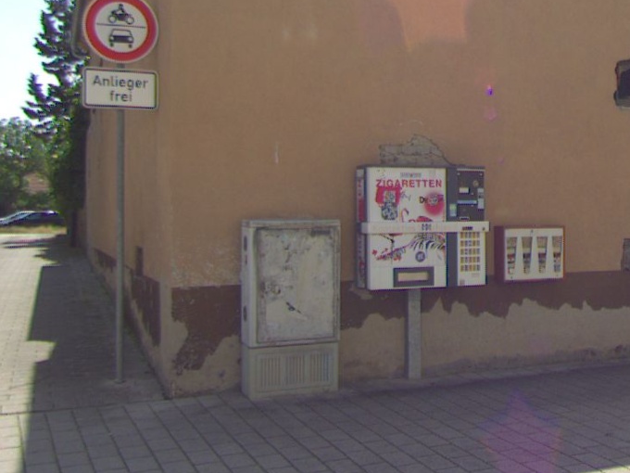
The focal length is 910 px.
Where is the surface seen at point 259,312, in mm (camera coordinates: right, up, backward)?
(-410, -581, -7658)

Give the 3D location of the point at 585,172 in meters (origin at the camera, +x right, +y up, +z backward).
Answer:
(2.71, 0.62, -8.90)

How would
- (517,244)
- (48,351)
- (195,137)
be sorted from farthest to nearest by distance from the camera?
(48,351), (517,244), (195,137)

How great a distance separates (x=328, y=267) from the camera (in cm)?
781

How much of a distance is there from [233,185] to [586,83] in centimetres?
367

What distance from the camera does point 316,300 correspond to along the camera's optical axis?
7.76 m

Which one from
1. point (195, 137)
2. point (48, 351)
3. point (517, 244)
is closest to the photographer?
point (195, 137)

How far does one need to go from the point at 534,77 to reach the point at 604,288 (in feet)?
7.18

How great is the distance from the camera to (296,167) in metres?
8.03

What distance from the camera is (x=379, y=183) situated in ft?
25.7

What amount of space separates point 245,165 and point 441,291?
210 centimetres

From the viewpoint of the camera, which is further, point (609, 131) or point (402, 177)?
point (609, 131)

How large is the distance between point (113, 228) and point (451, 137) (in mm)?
6412

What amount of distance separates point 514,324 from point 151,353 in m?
3.34

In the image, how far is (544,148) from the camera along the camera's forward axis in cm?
872

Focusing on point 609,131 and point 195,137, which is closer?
point 195,137

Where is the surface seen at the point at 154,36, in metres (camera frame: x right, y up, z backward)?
(-1.36, 1.69, -8.42)

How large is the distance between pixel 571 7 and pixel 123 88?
14.0ft

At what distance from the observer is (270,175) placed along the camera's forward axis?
7.97m

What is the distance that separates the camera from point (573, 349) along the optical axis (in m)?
8.91

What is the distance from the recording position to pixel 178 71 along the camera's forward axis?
26.2ft

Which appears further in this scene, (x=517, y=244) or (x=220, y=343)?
(x=517, y=244)

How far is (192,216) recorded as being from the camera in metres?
7.97
